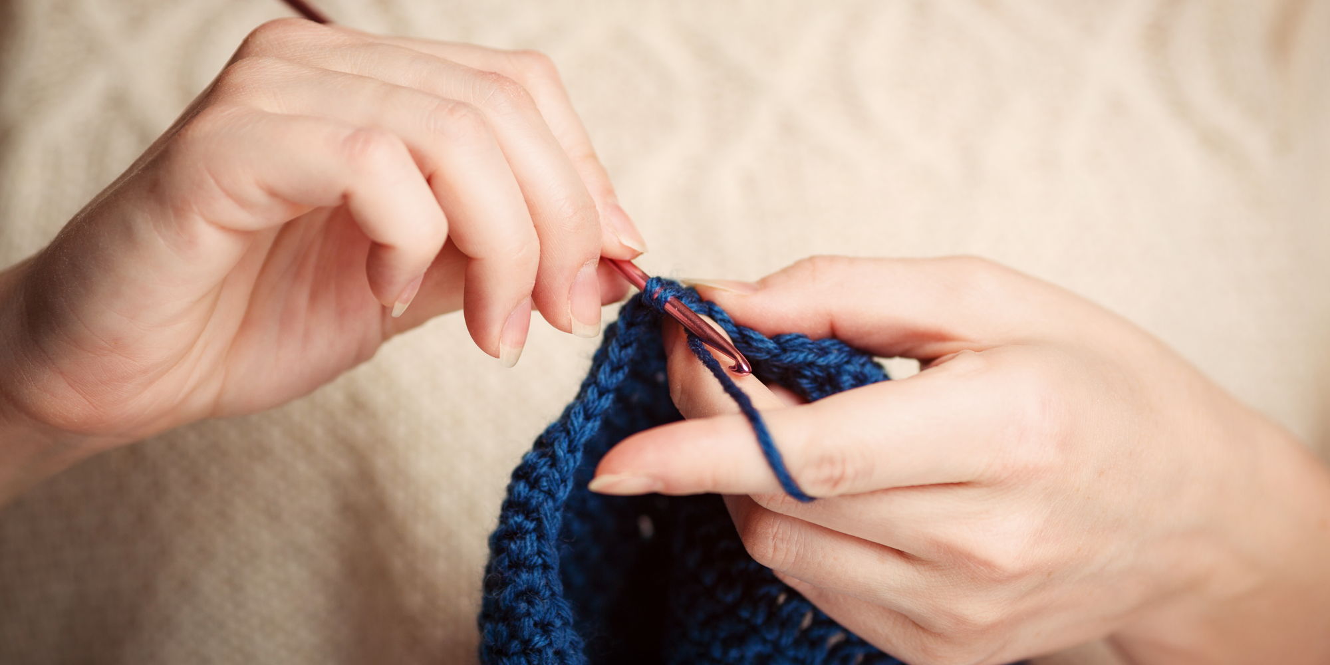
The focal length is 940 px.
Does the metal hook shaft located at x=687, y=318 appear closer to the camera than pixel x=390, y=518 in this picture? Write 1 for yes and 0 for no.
1
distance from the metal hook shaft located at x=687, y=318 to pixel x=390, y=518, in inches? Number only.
4.9
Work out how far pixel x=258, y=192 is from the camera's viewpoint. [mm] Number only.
157
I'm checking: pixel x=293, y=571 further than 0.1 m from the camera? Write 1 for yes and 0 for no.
1
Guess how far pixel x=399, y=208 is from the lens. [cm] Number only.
15.4
